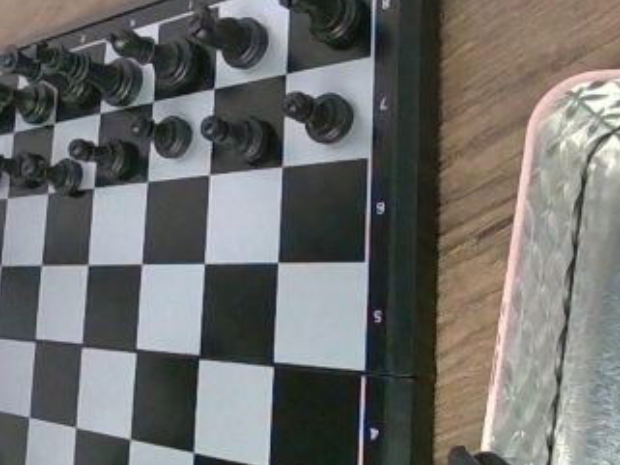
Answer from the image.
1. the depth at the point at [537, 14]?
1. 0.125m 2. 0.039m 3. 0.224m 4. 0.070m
3.
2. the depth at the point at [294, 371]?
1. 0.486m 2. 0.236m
2.
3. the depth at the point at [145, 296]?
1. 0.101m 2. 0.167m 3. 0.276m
3.
